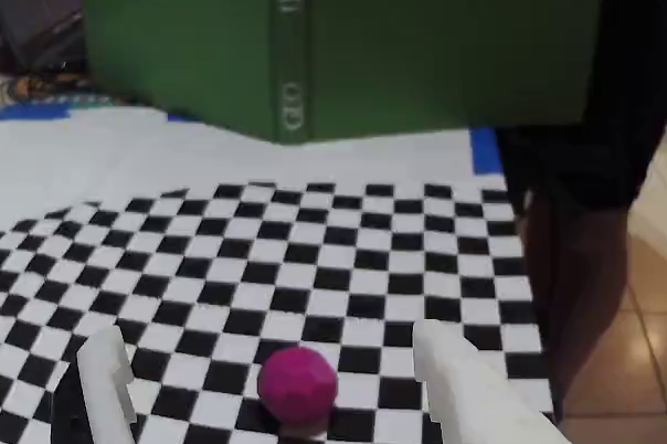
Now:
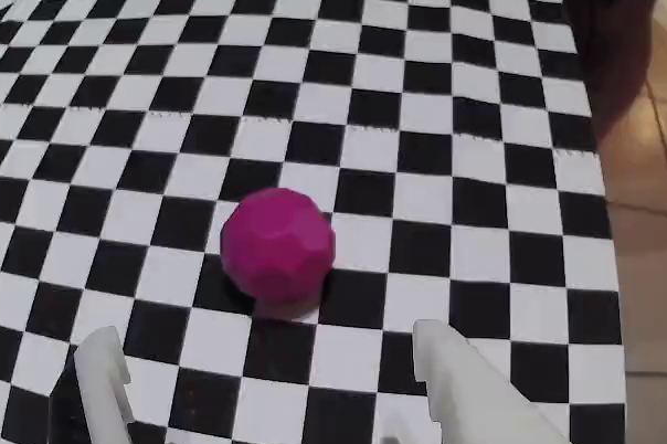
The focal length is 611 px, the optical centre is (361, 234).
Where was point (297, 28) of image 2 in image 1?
[308, 251]
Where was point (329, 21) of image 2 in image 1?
[332, 246]
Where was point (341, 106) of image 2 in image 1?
[342, 305]
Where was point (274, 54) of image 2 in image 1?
[291, 269]
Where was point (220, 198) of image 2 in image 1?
[254, 362]
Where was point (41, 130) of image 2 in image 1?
[109, 308]
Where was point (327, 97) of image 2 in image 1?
[331, 299]
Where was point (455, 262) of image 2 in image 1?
[426, 401]
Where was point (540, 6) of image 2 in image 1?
[496, 224]
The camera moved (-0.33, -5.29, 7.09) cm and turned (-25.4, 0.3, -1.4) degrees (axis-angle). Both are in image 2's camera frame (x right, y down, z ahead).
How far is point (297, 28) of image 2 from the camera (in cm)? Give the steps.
Same point in image 1: (308, 251)
Lens distortion: too large to triangulate
Estimated depth ≈ 25.1 cm
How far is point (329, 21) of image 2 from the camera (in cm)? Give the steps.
Same point in image 1: (332, 246)
Lens distortion: too large to triangulate
Estimated depth ≈ 25.4 cm
